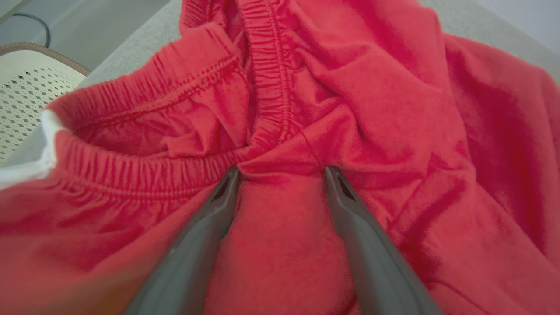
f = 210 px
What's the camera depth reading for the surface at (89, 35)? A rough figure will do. 0.44 metres
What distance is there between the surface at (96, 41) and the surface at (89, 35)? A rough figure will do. 0.02 metres
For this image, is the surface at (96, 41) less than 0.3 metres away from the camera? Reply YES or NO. NO
